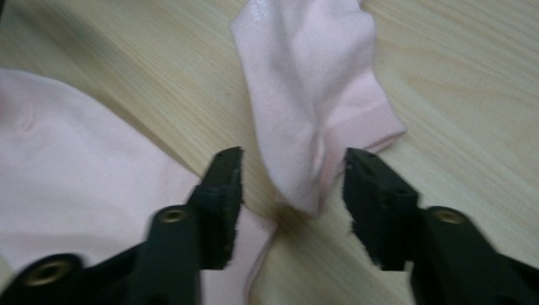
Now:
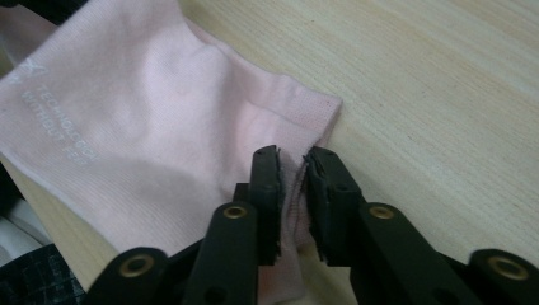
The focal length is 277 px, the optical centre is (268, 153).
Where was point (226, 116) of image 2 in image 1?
hidden
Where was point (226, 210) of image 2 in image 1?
on the gripper
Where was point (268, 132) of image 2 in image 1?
hidden
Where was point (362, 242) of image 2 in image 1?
on the gripper
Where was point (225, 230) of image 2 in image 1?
on the gripper
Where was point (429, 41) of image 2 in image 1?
hidden
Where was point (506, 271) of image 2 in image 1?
on the gripper
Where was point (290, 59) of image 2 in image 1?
hidden
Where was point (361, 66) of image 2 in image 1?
hidden
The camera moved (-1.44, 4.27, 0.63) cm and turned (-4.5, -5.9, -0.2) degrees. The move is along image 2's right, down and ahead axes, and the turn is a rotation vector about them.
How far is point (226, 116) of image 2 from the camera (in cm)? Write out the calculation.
Match in image 1: hidden, so can't triangulate
Depth by eye ≈ 11.3 cm
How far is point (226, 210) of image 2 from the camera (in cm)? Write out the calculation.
Match in image 1: it moves with the camera, so can't triangulate
Depth by eye ≈ 7.1 cm
